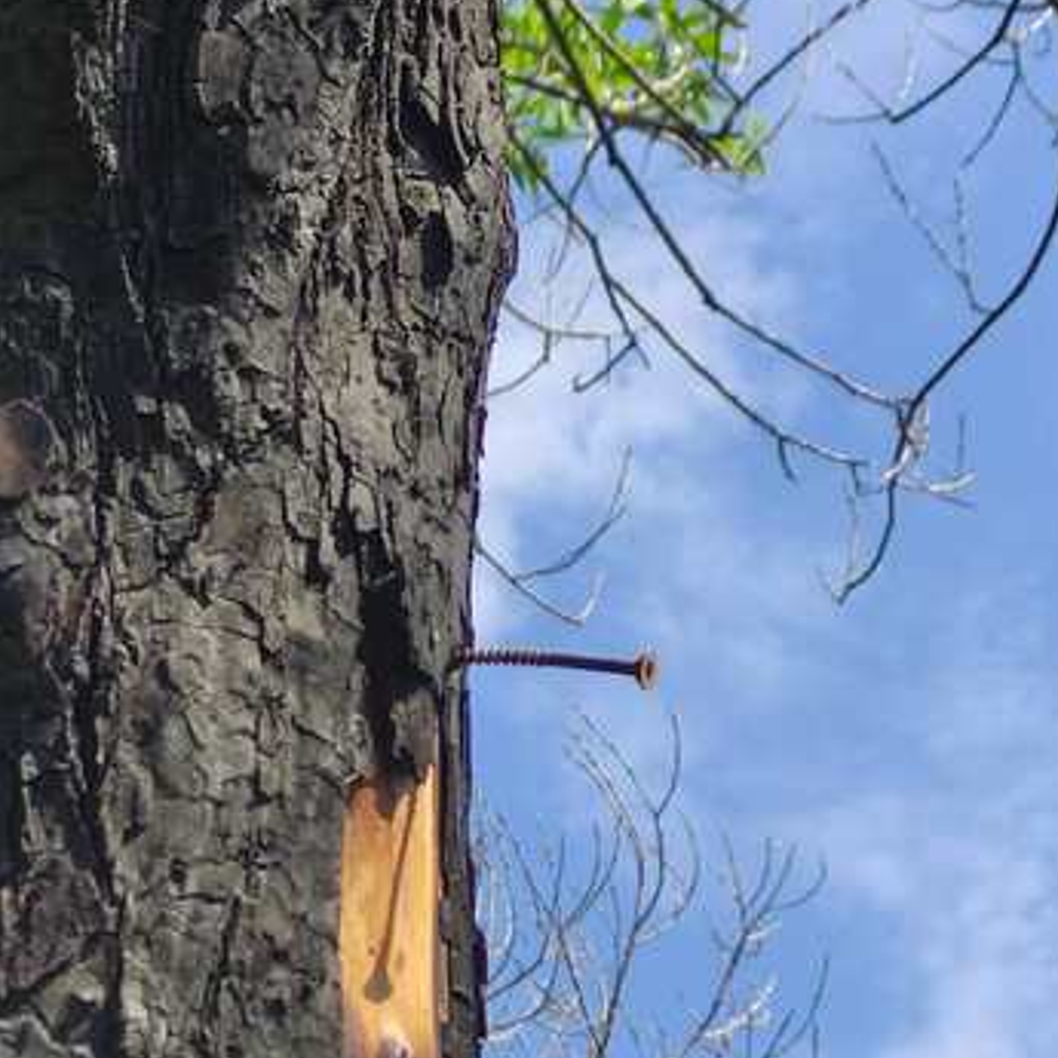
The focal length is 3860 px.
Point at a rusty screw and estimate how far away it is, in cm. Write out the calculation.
Location: (568, 660)
Opposite edges: (458, 657), (657, 670)
Size in the image = √((657 − 458)² + (670 − 657)²) = 199 px
Physical size ≈ 6.5 cm
Distance from the camera = focal length × physical size ÷ size in the image = 3860 × 6.5 ÷ 199 = 126.1 cm
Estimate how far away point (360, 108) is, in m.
1.09
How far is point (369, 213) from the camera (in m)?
1.09
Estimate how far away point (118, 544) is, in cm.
101.9
